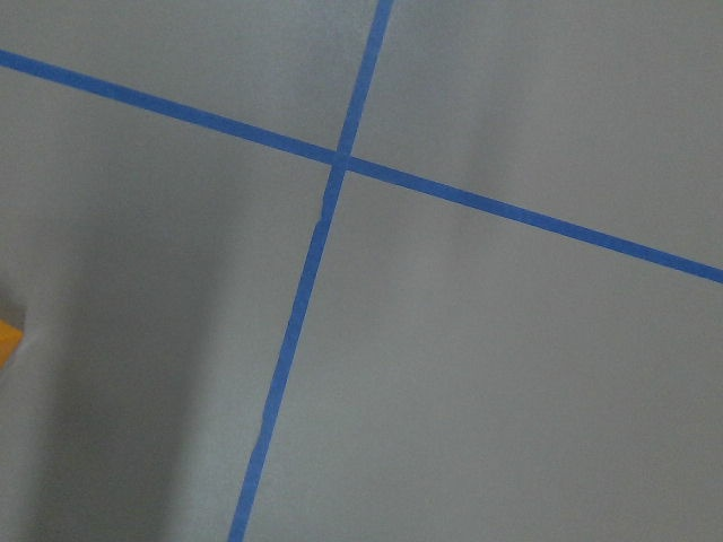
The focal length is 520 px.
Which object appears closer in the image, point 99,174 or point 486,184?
point 99,174

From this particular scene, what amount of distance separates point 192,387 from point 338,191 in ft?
0.542

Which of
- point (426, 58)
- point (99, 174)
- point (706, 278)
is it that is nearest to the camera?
point (99, 174)

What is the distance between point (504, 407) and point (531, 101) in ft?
0.731

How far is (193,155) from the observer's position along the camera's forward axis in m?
0.347

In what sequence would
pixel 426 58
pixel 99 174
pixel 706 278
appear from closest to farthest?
pixel 99 174, pixel 426 58, pixel 706 278

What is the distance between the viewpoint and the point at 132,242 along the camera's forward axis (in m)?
0.343

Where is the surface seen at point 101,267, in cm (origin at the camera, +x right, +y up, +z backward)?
(-17.1, 0.1, -34.0)

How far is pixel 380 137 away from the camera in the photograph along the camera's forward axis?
363 mm

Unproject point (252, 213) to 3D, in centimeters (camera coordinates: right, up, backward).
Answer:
(-7.5, 3.7, -35.3)

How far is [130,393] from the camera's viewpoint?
34.4cm

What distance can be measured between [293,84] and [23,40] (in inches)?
6.76

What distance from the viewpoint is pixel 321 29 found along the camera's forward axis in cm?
35.6

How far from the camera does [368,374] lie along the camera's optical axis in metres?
0.366

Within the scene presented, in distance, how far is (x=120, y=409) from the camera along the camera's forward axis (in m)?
0.344

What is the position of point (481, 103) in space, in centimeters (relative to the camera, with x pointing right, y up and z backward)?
(8.5, 11.9, -37.3)

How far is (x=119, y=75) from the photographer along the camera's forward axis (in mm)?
339

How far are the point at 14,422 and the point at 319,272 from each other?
0.218 meters

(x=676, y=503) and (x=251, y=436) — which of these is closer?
(x=251, y=436)

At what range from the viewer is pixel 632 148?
0.389 metres

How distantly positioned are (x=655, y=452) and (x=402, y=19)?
371 mm

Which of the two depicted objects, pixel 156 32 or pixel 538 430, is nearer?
pixel 156 32

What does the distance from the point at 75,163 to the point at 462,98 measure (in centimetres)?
26.4
